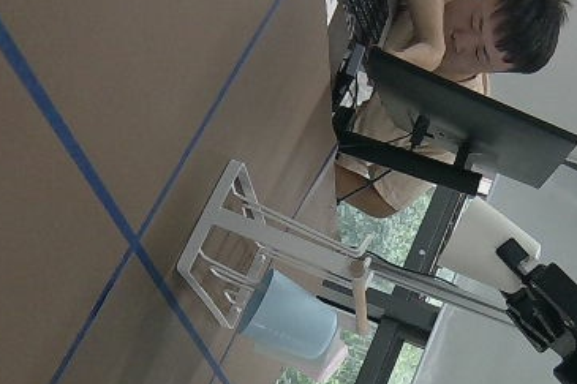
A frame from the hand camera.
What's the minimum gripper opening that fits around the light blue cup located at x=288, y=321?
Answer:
Approximately 3.6 inches
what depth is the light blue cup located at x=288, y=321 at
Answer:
Approximately 28.6 inches
